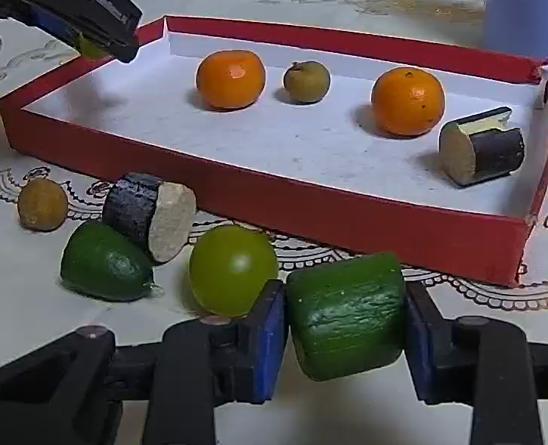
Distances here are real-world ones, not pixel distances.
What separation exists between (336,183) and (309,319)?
0.172m

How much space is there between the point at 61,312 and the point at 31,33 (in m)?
0.453

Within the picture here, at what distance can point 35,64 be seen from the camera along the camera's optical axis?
0.480m

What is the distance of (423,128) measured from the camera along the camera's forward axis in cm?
32.1

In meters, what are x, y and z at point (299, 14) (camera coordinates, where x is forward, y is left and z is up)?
(0.558, -0.024, 0.215)

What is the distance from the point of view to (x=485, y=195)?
27.8 centimetres

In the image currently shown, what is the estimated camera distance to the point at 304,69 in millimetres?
360

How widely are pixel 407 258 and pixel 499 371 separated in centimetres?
16.1

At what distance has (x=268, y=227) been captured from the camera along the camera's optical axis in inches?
10.39

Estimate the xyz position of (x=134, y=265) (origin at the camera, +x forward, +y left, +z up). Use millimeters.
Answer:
(226, 57, -18)

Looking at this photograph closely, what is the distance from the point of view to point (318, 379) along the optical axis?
0.446ft

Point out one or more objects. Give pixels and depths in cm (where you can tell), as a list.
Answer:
- green chunk [345,315]: 13.2 cm
- yellow-green round fruit [233,270]: 20.7 cm
- small brown fruit [41,205]: 26.7 cm
- green avocado-shaped fruit [104,262]: 22.4 cm
- tray [274,176]

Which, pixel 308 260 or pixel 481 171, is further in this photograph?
pixel 481 171

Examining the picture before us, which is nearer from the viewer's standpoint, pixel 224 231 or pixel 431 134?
pixel 224 231

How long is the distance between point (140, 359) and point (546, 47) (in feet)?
1.350

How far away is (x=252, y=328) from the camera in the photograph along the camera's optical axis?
0.107 meters

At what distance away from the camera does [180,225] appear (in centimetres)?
25.3

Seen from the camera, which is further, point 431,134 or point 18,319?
point 431,134
